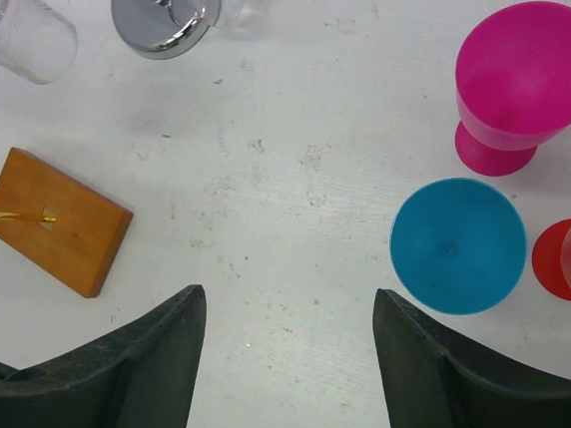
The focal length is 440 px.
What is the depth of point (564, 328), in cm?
39.1
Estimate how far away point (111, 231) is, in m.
0.529
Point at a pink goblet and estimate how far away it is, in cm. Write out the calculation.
Position in the image: (533, 55)
Edges: (474, 30), (561, 130)
Apparent span = √((561 - 474)² + (130 - 30)²) = 133 px
Real span ≈ 8.2 cm
Depth = focal length · real span / apparent span = 440 · 8.2 / 133 = 27.1 cm
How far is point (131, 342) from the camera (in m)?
0.092
